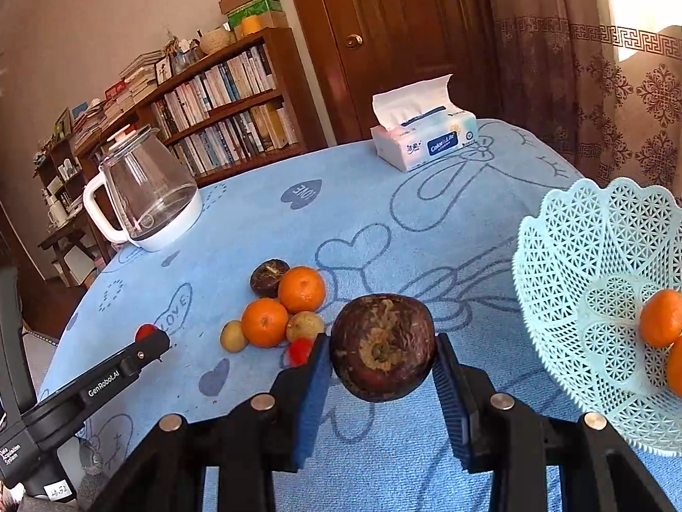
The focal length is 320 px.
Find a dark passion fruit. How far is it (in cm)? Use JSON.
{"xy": [381, 343], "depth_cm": 10.8}
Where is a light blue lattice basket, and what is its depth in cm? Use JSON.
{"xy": [598, 250], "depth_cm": 21.1}
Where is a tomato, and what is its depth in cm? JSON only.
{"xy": [301, 345], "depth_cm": 20.9}
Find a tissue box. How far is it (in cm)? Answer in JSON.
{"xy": [441, 129], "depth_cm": 38.3}
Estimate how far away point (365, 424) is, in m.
0.178
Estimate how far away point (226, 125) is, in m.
1.225
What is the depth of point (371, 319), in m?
0.111
